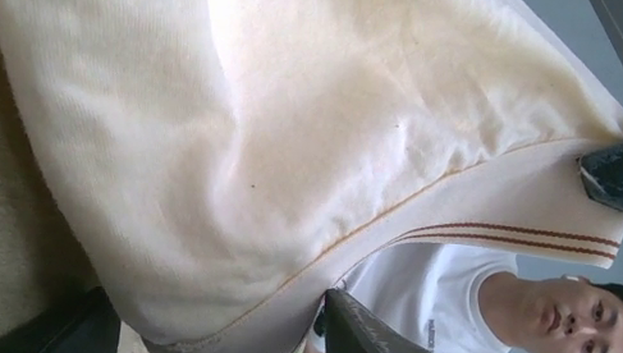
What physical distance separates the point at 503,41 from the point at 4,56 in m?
0.12

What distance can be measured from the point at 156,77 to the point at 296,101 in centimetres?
4.3

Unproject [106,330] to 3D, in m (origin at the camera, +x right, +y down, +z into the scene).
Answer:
(-0.049, 0.037, 0.125)

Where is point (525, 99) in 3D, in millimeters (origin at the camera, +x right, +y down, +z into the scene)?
(55, -20, 153)

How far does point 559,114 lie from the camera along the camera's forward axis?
6.20 inches

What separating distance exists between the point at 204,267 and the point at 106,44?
48mm

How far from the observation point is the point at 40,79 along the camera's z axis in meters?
0.08

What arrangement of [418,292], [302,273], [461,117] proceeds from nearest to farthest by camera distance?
1. [302,273]
2. [461,117]
3. [418,292]

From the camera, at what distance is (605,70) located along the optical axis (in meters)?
2.50

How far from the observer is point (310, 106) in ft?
0.43

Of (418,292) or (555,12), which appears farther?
(555,12)

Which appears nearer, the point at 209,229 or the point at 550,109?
the point at 209,229

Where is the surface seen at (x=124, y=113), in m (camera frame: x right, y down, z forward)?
(-0.032, -0.011, 0.092)

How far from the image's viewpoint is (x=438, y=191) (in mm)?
148

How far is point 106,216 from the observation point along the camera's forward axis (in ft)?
0.31

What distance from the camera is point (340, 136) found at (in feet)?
0.43

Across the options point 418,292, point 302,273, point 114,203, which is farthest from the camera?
point 418,292

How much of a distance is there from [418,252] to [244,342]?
3.554 ft

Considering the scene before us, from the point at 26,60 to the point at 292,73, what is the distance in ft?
0.21

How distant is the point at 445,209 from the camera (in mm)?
153

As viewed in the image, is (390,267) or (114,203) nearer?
(114,203)

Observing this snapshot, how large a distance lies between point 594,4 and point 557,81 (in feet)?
2.05

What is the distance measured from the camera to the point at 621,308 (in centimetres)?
100.3
